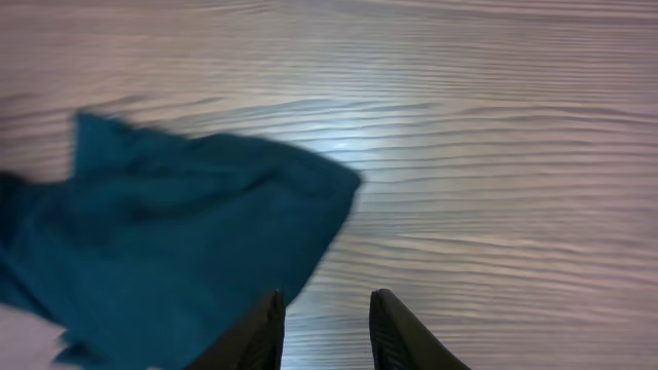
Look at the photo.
**Question:** How far to the side of the end effector does the cloth at (188,224) lie (millimetres)? Positive means right.
**Answer:** -119

**Question:** Report the distance the cloth at (188,224) lies ahead of the fingertips along the gripper's heading. In millimetres, please.
**Answer:** 173

